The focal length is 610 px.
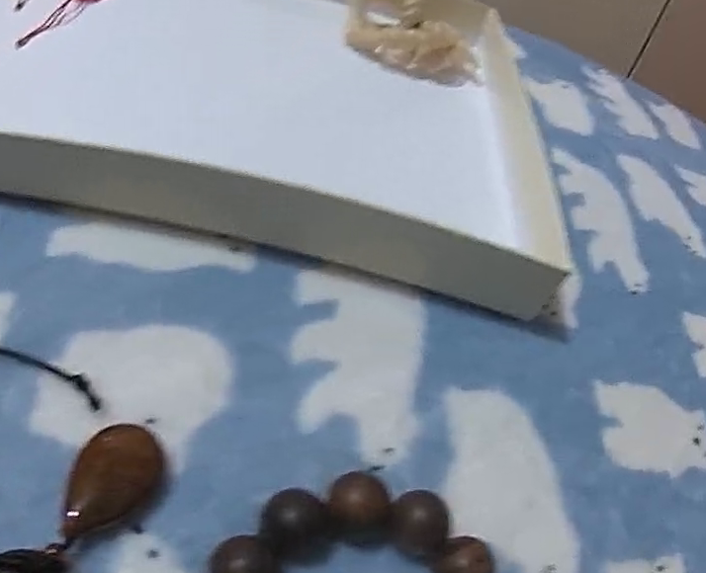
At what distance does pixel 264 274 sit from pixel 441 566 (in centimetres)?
11.7

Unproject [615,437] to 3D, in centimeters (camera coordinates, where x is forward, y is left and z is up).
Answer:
(22.7, -10.9, -5.4)

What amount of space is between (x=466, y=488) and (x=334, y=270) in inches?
3.65

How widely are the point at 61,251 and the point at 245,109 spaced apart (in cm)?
11.8

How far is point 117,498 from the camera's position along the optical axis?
14.6cm

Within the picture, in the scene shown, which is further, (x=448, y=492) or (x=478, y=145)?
(x=478, y=145)

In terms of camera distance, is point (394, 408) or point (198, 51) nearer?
point (394, 408)

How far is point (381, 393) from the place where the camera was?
0.202 metres

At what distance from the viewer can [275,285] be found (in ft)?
0.711

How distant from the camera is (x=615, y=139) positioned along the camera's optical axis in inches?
15.04

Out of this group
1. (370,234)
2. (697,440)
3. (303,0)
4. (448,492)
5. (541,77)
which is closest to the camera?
(448,492)

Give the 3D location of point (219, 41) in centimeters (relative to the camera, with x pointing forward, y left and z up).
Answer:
(31.1, 6.5, 13.7)

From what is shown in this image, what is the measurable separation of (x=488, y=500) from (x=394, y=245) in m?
0.093

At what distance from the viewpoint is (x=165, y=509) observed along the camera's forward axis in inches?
6.12

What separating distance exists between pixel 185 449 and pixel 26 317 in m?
0.071

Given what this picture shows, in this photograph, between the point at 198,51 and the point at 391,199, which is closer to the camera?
the point at 391,199

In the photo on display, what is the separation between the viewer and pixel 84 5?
0.311 m

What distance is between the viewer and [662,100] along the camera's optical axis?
18.83 inches

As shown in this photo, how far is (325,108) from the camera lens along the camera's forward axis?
0.967 ft

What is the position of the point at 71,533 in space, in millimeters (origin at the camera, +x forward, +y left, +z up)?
(137, 73, -64)

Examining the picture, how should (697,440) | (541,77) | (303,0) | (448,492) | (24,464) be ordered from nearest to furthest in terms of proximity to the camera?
(24,464)
(448,492)
(697,440)
(303,0)
(541,77)

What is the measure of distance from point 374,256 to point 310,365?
49 mm

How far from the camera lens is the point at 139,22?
1.012 feet
